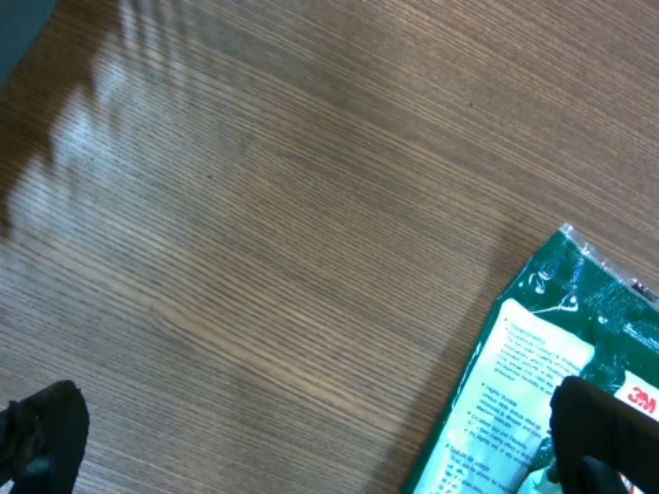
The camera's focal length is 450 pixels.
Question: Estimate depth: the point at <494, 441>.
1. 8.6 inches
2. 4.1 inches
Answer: 1

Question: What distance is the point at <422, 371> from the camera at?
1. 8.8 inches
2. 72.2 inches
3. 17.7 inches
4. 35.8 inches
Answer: 1

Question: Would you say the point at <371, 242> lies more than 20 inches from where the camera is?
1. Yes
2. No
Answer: 2

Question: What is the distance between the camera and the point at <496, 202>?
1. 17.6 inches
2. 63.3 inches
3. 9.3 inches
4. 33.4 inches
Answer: 3

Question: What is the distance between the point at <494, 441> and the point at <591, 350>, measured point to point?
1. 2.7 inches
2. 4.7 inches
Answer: 1

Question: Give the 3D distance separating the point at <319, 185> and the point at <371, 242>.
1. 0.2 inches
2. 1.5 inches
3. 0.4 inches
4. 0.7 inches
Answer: 2

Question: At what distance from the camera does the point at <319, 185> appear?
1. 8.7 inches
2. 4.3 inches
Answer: 1

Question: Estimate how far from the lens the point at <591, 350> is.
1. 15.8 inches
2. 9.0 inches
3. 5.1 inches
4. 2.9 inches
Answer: 2

